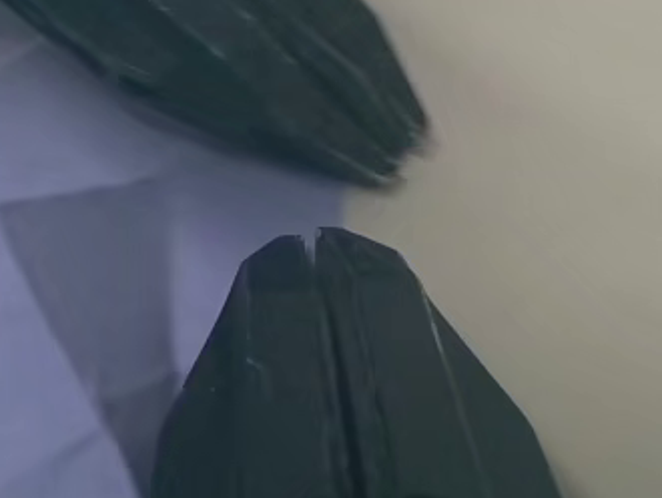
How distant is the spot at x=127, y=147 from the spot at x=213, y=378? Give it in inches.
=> 2.2 in
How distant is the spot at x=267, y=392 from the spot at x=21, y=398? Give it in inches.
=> 1.7 in
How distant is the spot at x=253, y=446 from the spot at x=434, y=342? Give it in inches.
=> 0.8 in
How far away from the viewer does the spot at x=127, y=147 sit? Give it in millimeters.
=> 114 mm
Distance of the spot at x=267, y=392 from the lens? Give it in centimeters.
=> 6.5 cm
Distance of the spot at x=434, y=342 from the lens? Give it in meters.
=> 0.073 m
